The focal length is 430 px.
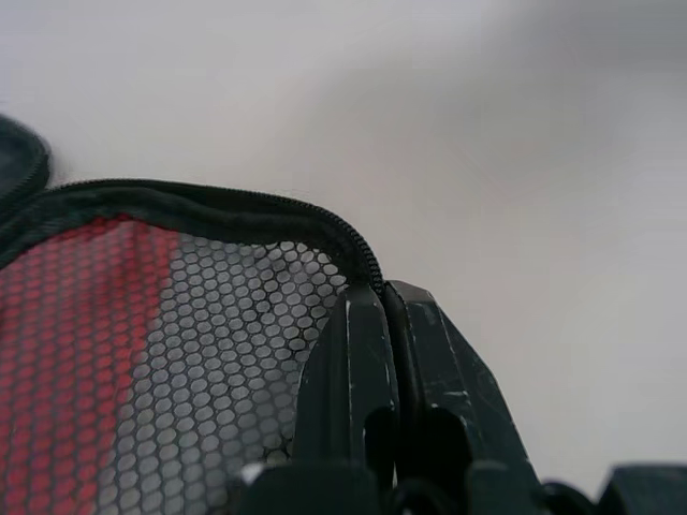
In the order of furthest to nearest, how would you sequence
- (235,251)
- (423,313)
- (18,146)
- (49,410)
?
(18,146) > (235,251) > (49,410) > (423,313)

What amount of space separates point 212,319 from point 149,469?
36 mm

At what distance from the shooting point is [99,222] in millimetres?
127

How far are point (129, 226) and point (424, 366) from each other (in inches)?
3.95

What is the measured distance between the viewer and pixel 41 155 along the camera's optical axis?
0.144m

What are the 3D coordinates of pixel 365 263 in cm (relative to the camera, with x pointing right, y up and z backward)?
(0.5, -0.1, -10.0)

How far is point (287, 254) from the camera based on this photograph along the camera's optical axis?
116 millimetres

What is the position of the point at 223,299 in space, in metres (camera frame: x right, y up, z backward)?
(-0.031, -0.010, -0.111)

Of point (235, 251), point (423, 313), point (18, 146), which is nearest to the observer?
point (423, 313)

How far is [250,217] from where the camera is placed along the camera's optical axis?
11.7cm

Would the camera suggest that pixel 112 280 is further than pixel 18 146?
No

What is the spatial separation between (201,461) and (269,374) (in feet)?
0.073

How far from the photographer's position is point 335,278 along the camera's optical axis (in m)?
0.109

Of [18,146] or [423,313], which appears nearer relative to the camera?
[423,313]

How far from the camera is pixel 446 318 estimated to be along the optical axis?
74mm

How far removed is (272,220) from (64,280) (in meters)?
0.060

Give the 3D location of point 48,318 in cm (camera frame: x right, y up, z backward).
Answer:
(-7.7, -1.5, -11.0)

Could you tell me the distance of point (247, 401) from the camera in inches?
3.63

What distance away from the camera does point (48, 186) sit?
152 millimetres

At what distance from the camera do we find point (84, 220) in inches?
5.02

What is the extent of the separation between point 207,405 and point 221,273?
3.7 cm
